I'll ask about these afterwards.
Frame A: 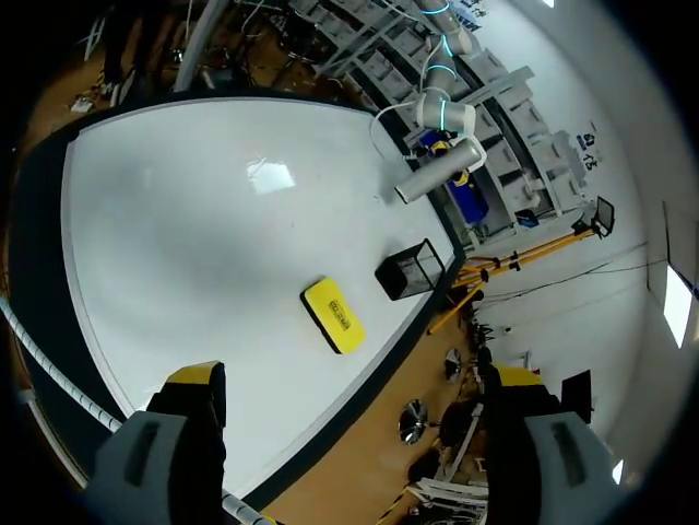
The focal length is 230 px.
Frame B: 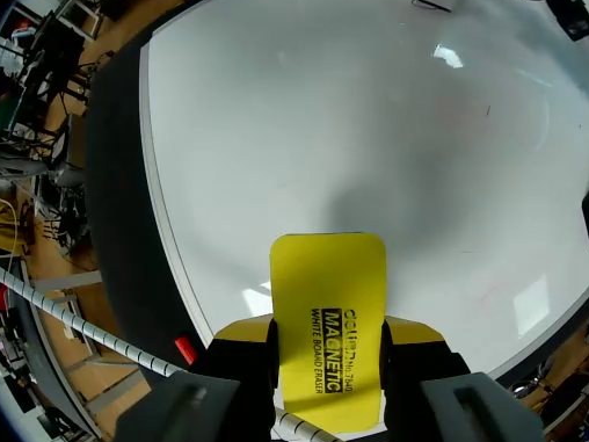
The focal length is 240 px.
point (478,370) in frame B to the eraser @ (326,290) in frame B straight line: 21.7cm.
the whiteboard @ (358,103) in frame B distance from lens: 18.6cm.
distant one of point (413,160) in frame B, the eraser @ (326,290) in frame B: Point (413,160) in frame B.
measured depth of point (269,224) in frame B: 19.9cm.
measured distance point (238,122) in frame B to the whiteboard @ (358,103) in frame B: 10.9cm.
